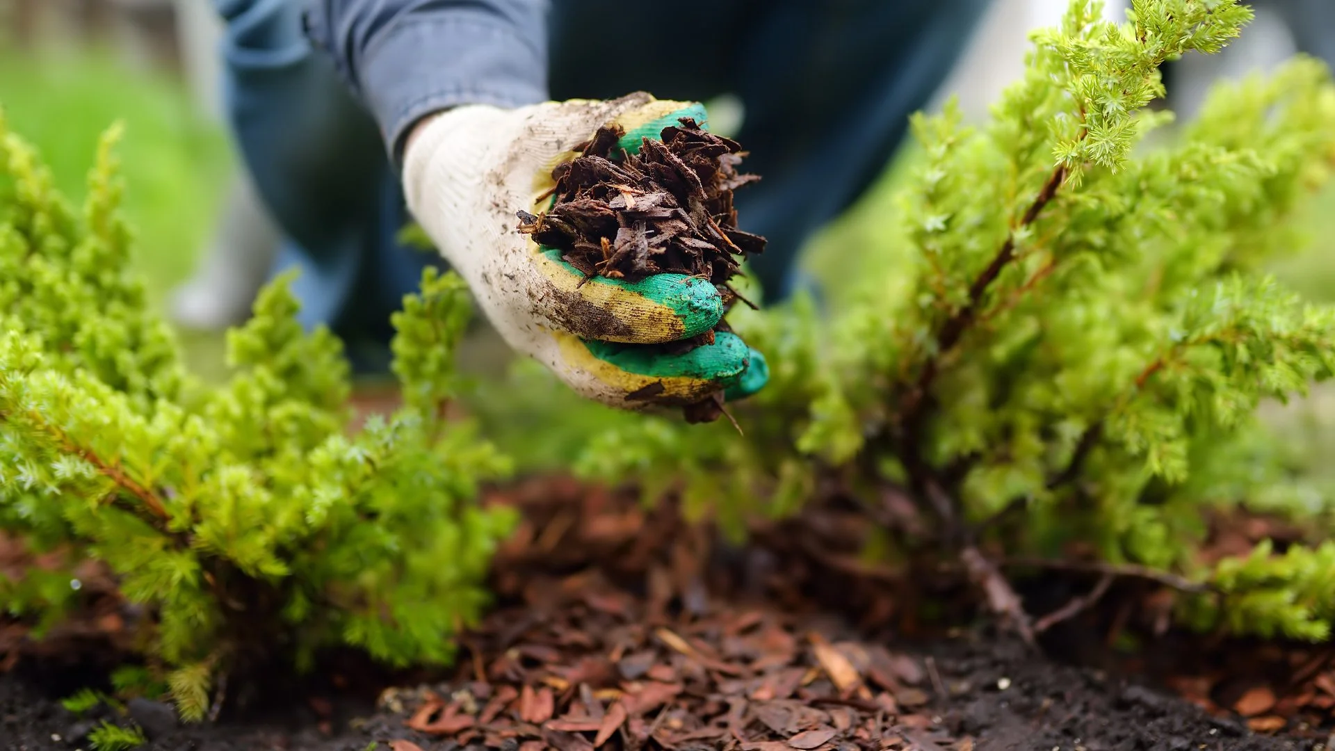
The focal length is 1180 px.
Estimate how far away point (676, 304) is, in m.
0.46
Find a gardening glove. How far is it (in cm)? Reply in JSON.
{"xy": [537, 278], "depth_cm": 48.4}
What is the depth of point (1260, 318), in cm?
53.0
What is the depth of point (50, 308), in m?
0.59
